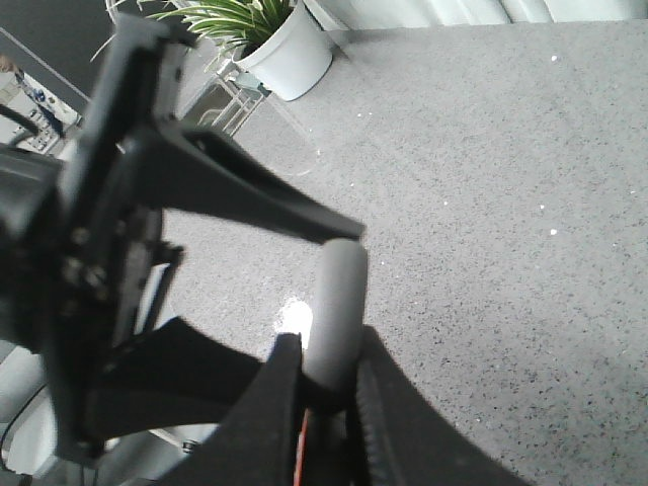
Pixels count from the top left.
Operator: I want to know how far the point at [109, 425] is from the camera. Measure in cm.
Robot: about 16.7 centimeters
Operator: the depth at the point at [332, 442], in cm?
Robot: about 9.1 centimeters
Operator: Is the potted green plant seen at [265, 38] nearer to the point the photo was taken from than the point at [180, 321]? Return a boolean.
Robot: false
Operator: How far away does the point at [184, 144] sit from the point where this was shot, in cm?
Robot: about 15.0 centimeters
